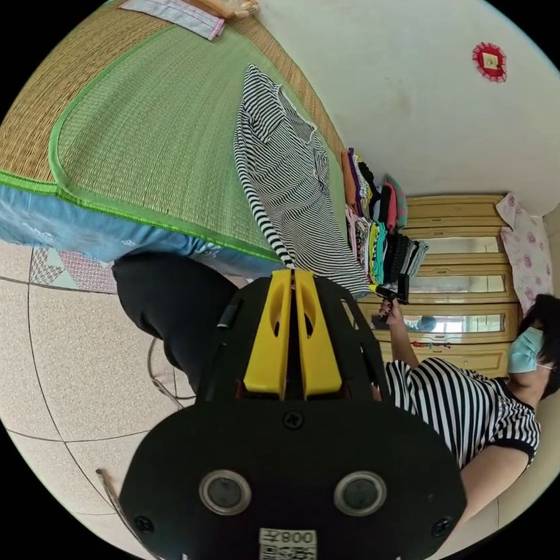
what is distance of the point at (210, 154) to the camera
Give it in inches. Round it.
14 in

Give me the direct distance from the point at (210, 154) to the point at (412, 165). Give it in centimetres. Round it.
187 cm

